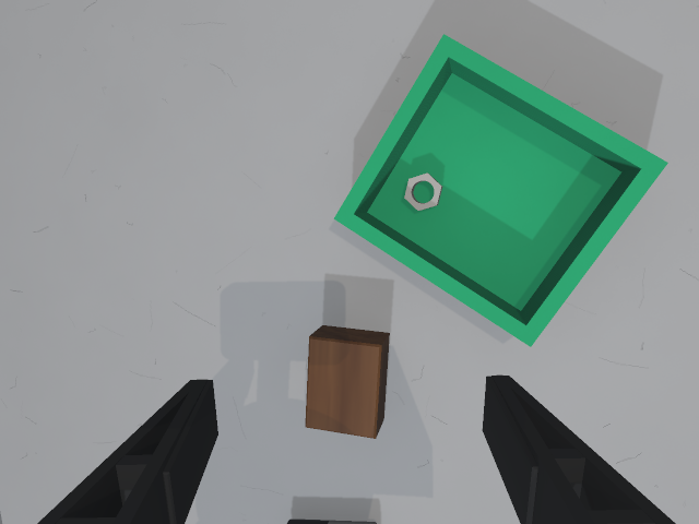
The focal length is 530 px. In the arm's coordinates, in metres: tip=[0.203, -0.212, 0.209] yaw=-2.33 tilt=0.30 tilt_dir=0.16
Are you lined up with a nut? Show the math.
Nut: pixel (411, 191)
Spot straight below the gripper: (420, 290)
Error right in the image ≈ -0.004 m
Error up in the image ≈ 0.050 m
Image right, in the arm's axes = (cos(yaw), sin(yaw)) = (cos(-2.33), sin(-2.33)) = (-0.688, -0.725)
Image up, in the arm's axes = (-sin(yaw), cos(yaw)) = (0.725, -0.688)
Move = error right × image right + error up × image up = -0.004 × (-0.688, -0.725) + 0.050 × (0.725, -0.688) = (0.039, -0.032) m
New position = tip + move = (0.203, -0.212) + (0.039, -0.032) = (0.242, -0.244) m
Distance to move = √(0.039² + (-0.032)²) = 0.050 m
Lined up (within 0.02 m)? 0.050 ≥ 0.02, so no
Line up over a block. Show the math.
Block: pixel (346, 380)
Spot straight below the gripper: (420, 290)
Error right in the image ≈ -0.034 m
Error up in the image ≈ -0.040 m
Image right, in the arm's axes = (cos(yaw), sin(yaw)) = (cos(-2.33), sin(-2.33)) = (-0.688, -0.725)
Image up, in the arm's axes = (-sin(yaw), cos(yaw)) = (0.725, -0.688)
Move = error right × image right + error up × image up = -0.034 × (-0.688, -0.725) + (-0.040) × (0.725, -0.688) = (-0.006, 0.052) m
New position = tip + move = (0.203, -0.212) + (-0.006, 0.052) = (0.197, -0.160) m
Distance to move = √((-0.006)² + 0.052²) = 0.052 m
Lined up already (within 0.02 m)? 0.052 ≥ 0.02, so no
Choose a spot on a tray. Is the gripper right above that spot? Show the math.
Tray: pixel (497, 189)
Spot straight below the gripper: (420, 290)
Error right in the image ≈ 0.037 m
Error up in the image ≈ 0.051 m
Image right, in the arm's axes = (cos(yaw), sin(yaw)) = (cos(-2.33), sin(-2.33)) = (-0.688, -0.725)
Image up, in the arm's axes = (-sin(yaw), cos(yaw)) = (0.725, -0.688)
Move = error right × image right + error up × image up = 0.037 × (-0.688, -0.725) + 0.051 × (0.725, -0.688) = (0.012, -0.062) m
New position = tip + move = (0.203, -0.212) + (0.012, -0.062) = (0.215, -0.274) m
Distance to move = √(0.012² + (-0.062)²) = 0.063 m
Lined up (within 0.02 m)? 0.063 ≥ 0.02, so no
